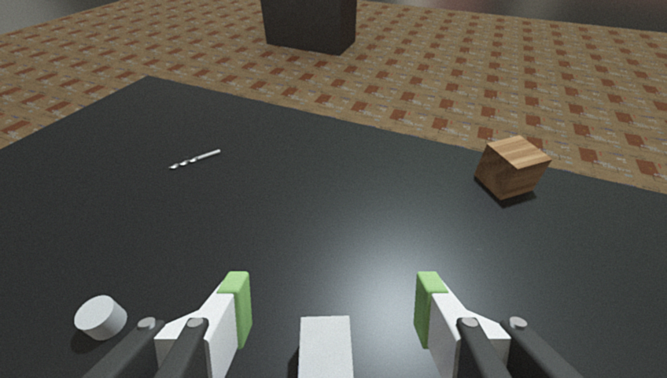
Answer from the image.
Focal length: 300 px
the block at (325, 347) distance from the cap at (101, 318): 143 millimetres
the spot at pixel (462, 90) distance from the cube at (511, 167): 2283 millimetres
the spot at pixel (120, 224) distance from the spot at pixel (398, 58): 2814 millimetres
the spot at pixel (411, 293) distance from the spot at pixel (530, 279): 92 millimetres
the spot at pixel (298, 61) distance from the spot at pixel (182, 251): 2681 millimetres
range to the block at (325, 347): 164 millimetres
